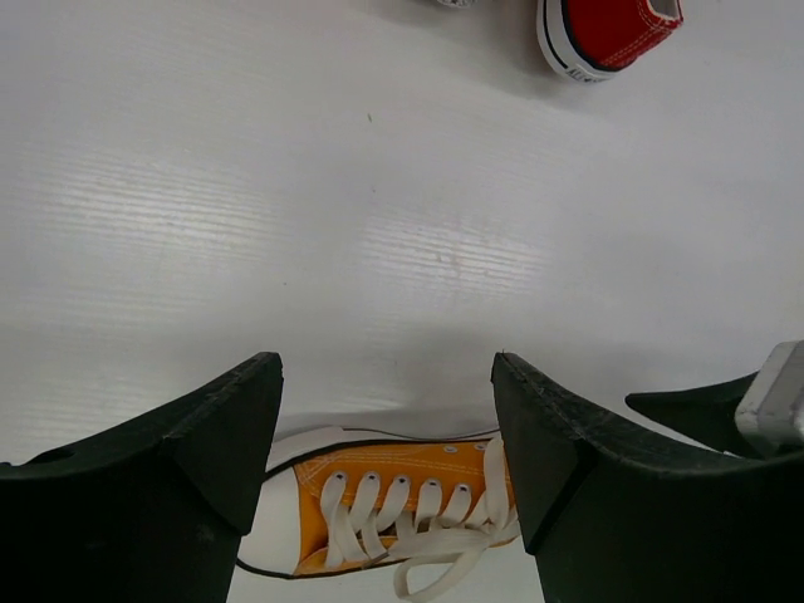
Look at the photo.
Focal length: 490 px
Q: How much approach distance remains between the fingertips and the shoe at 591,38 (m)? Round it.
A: 0.20 m.
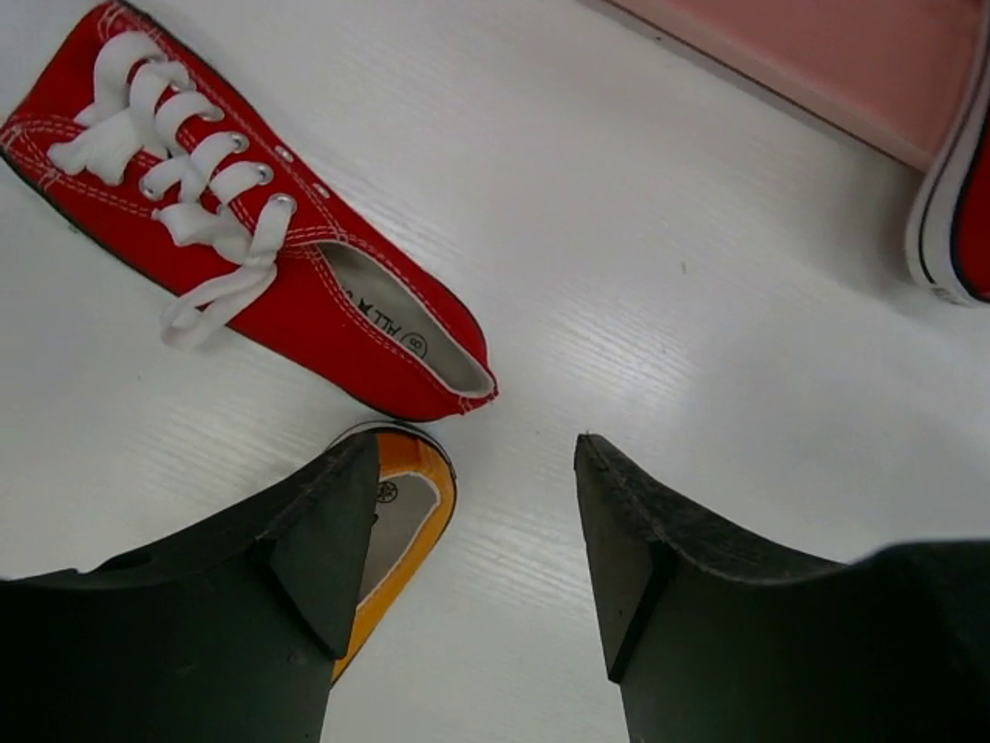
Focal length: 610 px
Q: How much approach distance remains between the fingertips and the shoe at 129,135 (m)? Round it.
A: 0.13 m.
